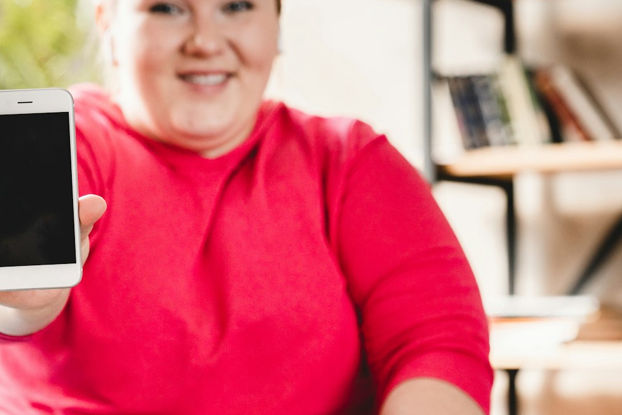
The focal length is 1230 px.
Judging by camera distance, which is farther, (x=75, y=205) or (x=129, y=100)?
(x=129, y=100)

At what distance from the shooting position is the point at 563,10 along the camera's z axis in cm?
297

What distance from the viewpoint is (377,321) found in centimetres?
99

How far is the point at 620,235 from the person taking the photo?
2.83 meters

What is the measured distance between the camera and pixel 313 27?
3.30 metres

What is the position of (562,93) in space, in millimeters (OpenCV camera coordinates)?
(565, -255, 2848)

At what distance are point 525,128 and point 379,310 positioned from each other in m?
1.81

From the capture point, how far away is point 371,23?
3.21m

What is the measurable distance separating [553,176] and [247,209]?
79.7 inches

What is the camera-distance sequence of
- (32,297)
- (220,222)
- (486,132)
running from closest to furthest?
(32,297), (220,222), (486,132)

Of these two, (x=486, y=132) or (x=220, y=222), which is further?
(x=486, y=132)

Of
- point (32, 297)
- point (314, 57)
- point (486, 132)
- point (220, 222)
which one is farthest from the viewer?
point (314, 57)

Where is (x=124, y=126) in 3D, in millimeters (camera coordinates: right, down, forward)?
(-161, -71, 1060)

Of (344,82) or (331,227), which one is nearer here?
(331,227)

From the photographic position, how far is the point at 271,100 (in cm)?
116

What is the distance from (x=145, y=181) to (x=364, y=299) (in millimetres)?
204

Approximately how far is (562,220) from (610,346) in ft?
1.45

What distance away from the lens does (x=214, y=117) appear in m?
1.02

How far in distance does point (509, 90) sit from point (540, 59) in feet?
0.91

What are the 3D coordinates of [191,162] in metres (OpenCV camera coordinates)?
(-0.10, -0.04, 1.04)

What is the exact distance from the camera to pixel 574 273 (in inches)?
114

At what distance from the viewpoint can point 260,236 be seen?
3.27ft

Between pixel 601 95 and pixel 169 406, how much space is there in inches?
84.4
